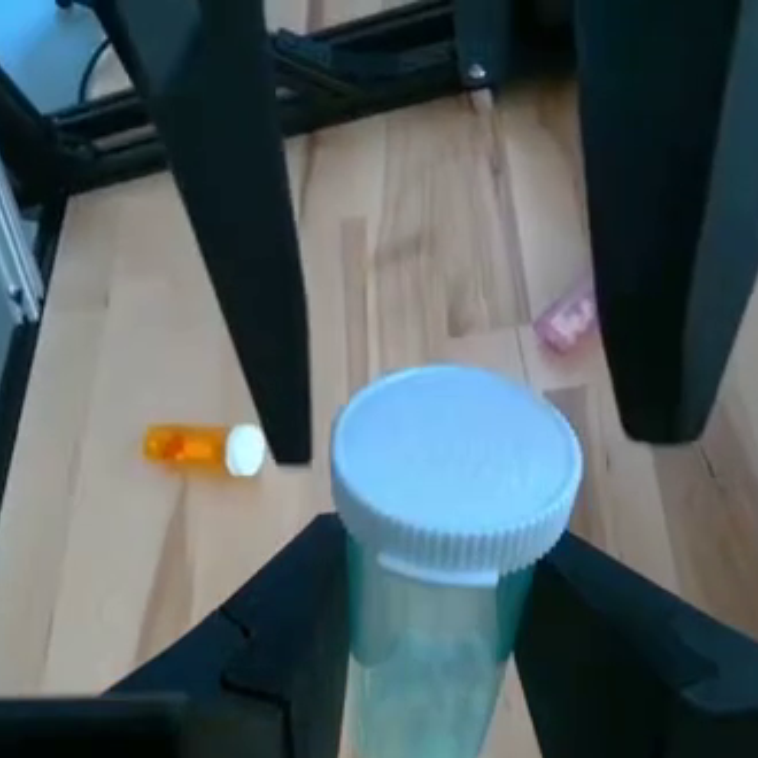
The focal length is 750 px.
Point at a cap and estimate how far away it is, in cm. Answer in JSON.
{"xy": [453, 451], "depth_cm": 8.3}
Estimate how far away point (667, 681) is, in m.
0.060
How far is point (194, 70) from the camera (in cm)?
7.1
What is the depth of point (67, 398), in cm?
45.5
